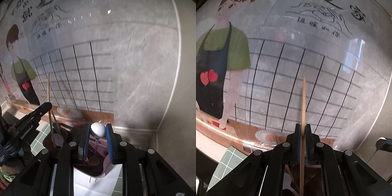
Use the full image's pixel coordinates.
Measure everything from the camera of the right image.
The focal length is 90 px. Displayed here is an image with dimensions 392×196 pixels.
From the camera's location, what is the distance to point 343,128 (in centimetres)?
22.3

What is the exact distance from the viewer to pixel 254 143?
216 millimetres

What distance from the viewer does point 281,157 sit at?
0.063m

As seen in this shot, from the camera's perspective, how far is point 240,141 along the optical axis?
8.26 inches

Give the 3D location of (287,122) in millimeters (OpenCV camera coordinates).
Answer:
(-15, 56, 204)

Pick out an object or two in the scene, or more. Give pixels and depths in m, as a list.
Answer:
- grid (287, 75): 0.172 m
- dark purple utensil holder (311, 174): 0.136 m
- thin wooden chopstick (303, 105): 0.139 m

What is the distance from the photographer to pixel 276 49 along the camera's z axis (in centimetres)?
15.5

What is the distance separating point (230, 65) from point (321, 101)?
21.6 centimetres

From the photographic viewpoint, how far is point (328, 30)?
144mm

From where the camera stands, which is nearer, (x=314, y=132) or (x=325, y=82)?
(x=325, y=82)

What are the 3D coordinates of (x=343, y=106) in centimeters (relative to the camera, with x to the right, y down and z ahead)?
(11.8, 1.9, 20.0)

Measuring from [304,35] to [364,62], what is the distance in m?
0.156

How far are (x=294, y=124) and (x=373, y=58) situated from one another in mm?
274

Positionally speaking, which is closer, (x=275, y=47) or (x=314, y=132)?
(x=275, y=47)

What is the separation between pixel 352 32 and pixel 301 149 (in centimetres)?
25.7

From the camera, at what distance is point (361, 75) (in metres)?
0.177

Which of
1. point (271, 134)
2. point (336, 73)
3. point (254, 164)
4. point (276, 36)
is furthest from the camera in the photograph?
point (271, 134)

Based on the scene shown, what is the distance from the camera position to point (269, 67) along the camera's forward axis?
16.5 centimetres
